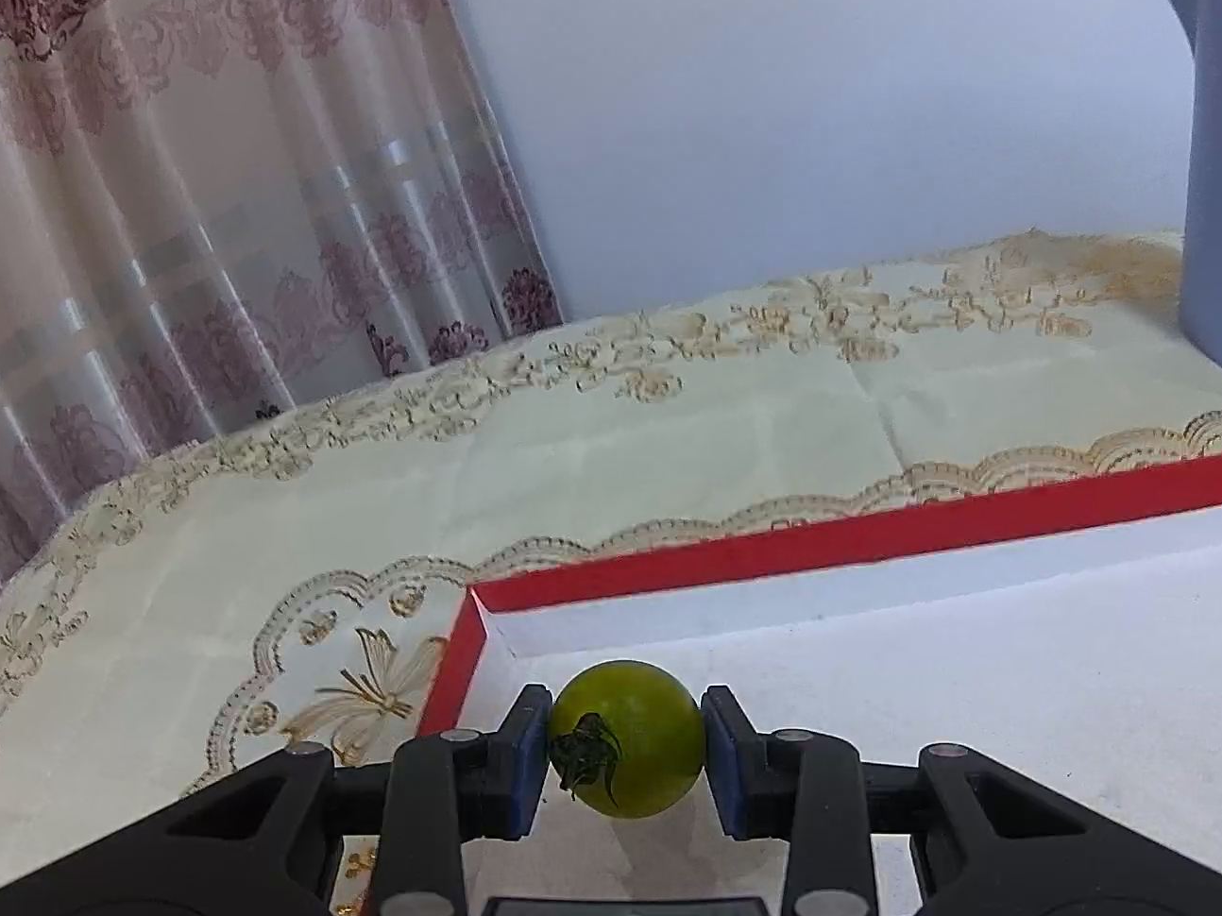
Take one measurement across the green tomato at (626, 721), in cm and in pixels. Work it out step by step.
Physical span: about 3.1 cm
Opposite edges: (626, 660), (626, 817)
Span in the image = 817 - 660 = 157 px
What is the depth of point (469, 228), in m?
1.094
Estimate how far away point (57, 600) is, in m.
0.395
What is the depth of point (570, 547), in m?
0.289
